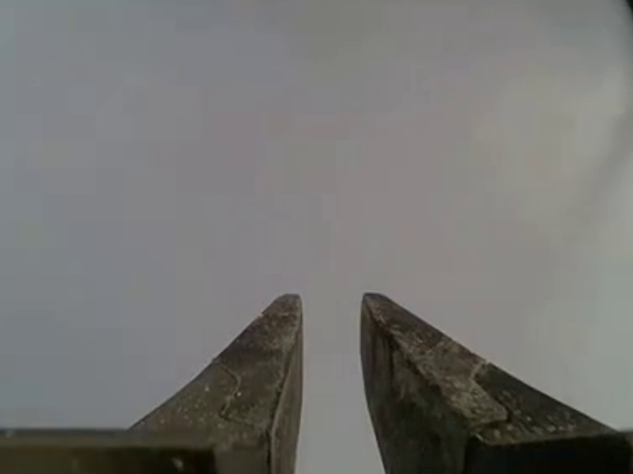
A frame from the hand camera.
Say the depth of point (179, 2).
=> 201 mm.
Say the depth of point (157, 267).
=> 184 mm.
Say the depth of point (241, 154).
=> 211 mm.
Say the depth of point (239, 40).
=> 217 mm.
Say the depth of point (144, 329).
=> 178 mm.
